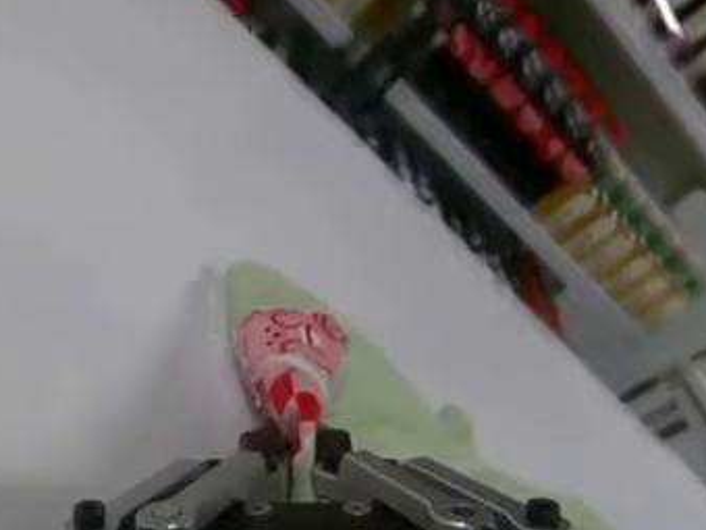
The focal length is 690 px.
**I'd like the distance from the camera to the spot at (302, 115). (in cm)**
47.8 cm.

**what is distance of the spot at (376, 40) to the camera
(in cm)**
114.5 cm.

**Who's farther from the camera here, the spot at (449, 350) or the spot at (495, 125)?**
The spot at (495, 125).

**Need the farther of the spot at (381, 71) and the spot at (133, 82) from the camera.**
The spot at (381, 71).

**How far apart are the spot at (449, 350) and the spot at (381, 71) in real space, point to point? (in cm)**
80.9 cm.

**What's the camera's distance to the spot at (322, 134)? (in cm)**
48.6 cm.

